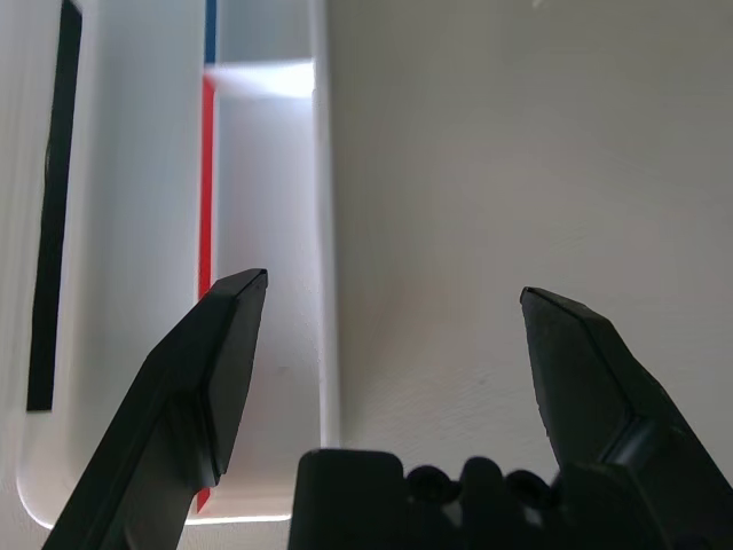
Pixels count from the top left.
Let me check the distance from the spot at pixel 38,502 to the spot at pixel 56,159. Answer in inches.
4.2 inches.
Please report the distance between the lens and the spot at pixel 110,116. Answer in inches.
6.3 inches.
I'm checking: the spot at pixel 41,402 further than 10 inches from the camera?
No.
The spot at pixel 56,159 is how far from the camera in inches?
5.8 inches.
